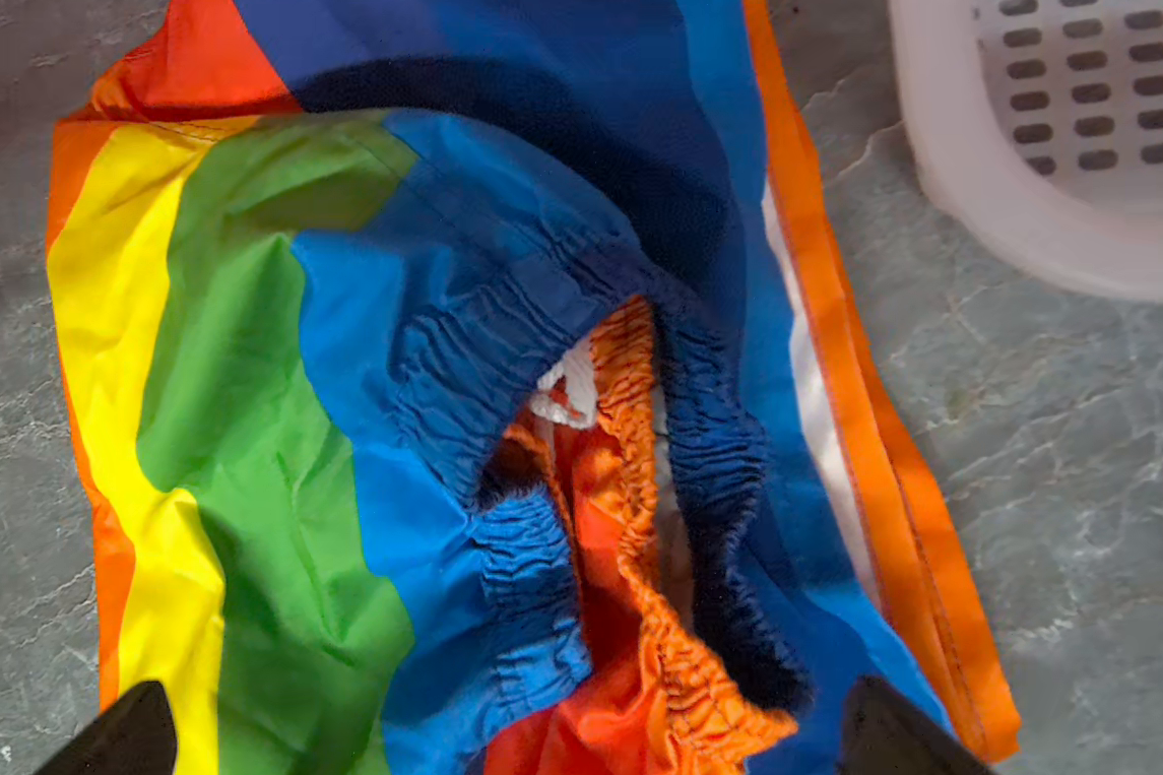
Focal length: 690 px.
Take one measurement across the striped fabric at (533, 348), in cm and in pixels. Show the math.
Physical size ≈ 23.1 cm
Edge pixels: (69, 405), (854, 310)
Size in pixels = √((854 - 69)² + (405 - 310)²) = 791 px
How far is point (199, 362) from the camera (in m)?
0.176
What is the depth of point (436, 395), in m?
0.156
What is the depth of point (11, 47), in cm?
30.6
